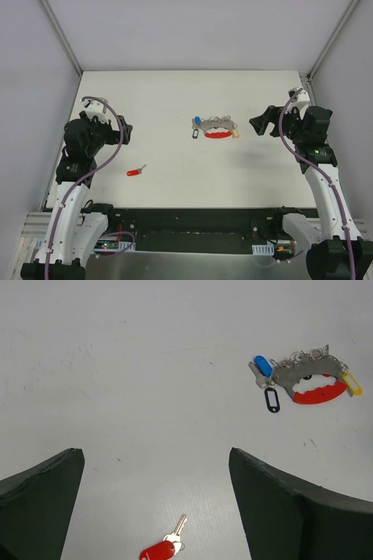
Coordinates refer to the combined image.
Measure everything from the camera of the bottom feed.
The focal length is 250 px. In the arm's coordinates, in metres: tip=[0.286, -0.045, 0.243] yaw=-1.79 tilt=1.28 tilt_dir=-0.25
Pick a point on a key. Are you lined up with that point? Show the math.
Key: at (166, 548)
Where the gripper would land if lowered straight down: (135, 497)
Error right in the image ≈ 0.042 m
Error up in the image ≈ -0.065 m
Image right, in the arm's axes = (cos(yaw), sin(yaw)) = (cos(-1.79), sin(-1.79)) = (-0.217, -0.976)
Image up, in the arm's axes = (-sin(yaw), cos(yaw)) = (0.976, -0.217)
Move = error right * image right + error up * image up = 0.042 * (-0.217, -0.976) + (-0.065) * (0.976, -0.217) = (-0.073, -0.027) m
Goal = tip + move = (0.286, -0.045) + (-0.073, -0.027) = (0.213, -0.072) m
Length of the move = sqrt((-0.073)^2 + (-0.027)^2) = 0.078 m
Lined up (within 0.02 m)? 0.078 >= 0.02, so no
